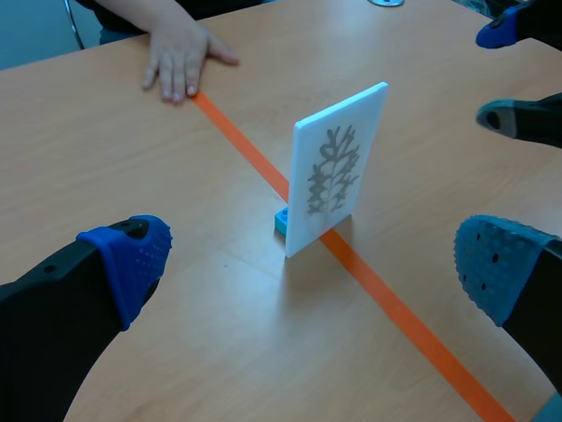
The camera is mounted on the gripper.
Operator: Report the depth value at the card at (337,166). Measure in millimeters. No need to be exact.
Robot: 293 mm
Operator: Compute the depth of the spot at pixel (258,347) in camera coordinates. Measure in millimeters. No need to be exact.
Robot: 291 mm
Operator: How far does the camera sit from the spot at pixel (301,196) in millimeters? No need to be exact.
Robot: 289 mm
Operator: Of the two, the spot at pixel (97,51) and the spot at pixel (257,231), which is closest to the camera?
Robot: The spot at pixel (257,231)
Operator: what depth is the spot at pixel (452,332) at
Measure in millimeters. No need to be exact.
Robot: 305 mm
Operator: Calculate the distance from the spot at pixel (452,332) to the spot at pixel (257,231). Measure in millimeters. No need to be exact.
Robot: 195 mm
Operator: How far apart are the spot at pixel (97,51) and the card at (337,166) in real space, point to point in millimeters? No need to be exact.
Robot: 449 mm
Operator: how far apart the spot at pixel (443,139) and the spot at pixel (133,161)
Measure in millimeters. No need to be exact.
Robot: 373 mm
